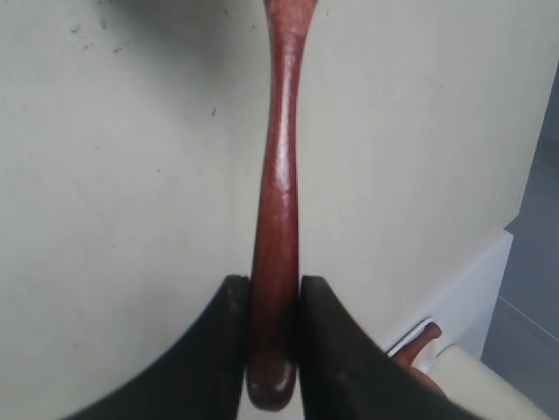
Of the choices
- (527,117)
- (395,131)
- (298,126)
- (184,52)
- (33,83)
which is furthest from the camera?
(527,117)

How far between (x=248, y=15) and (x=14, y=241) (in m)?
0.172

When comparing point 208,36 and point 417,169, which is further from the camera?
point 417,169

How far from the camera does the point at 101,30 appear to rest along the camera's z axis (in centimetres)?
19.9

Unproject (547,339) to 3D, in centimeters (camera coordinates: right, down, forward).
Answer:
(81.0, 44.2, 130.9)

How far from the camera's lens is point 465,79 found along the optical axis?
40.4 centimetres

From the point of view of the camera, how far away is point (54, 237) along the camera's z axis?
0.235m

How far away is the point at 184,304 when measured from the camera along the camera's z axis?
0.324 metres

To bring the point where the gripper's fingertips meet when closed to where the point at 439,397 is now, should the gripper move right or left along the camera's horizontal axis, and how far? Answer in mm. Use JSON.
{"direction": "right", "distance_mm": 25}

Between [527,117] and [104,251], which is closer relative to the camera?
[104,251]

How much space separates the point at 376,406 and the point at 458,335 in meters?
0.842

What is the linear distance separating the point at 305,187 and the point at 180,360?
0.889ft

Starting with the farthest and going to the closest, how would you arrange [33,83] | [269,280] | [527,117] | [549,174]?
[549,174]
[527,117]
[33,83]
[269,280]

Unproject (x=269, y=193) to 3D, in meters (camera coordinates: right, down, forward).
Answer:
(-0.002, 0.000, 0.116)

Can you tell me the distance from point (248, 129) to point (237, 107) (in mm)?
19

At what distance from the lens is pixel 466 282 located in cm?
68.6

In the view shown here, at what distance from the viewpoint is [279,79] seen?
0.118 meters

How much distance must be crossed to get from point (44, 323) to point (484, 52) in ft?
1.357

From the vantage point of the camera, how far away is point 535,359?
1.359m

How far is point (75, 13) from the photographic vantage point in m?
0.190

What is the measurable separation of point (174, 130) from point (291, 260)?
15.7 centimetres

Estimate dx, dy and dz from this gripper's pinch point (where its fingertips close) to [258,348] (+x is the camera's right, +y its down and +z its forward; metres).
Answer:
(-0.005, 0.008, -0.011)

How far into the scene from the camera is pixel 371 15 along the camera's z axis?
29.5 centimetres

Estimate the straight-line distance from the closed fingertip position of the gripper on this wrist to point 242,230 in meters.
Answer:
0.203

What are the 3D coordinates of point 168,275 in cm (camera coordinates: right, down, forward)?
(-7.6, 5.7, 29.9)

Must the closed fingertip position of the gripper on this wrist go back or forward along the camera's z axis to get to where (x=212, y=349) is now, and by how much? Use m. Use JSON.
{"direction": "back", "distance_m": 0.041}

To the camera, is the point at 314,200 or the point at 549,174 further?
the point at 549,174
